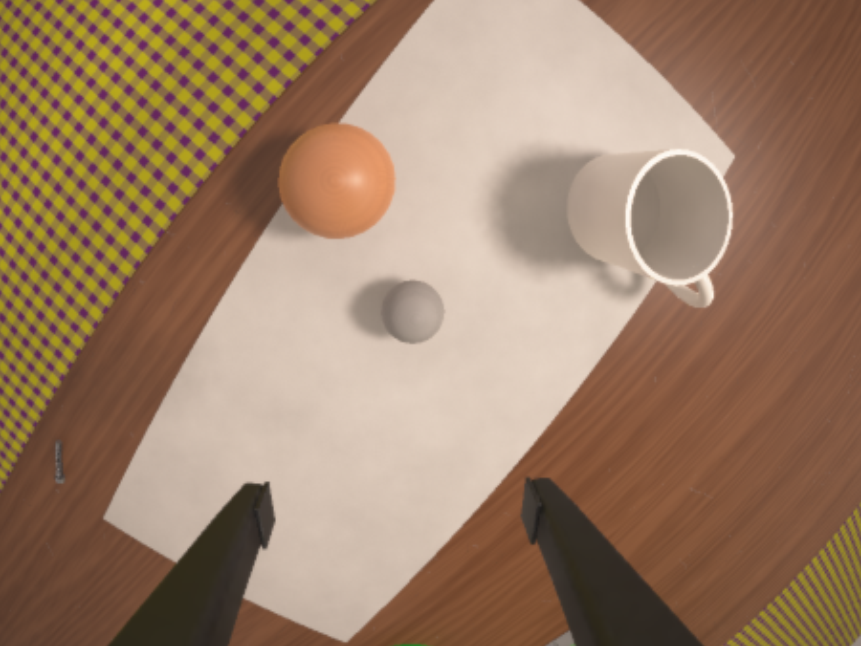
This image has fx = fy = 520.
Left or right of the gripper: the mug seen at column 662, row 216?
Right.
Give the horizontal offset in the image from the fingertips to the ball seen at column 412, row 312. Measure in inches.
Right: 0.4 in.
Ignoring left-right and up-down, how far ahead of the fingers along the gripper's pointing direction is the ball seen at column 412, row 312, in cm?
About 16.9 cm.
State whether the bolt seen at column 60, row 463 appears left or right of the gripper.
Left.
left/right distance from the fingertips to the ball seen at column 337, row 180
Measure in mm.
Left: 29 mm.
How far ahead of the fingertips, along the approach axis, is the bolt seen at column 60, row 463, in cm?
About 18.1 cm.
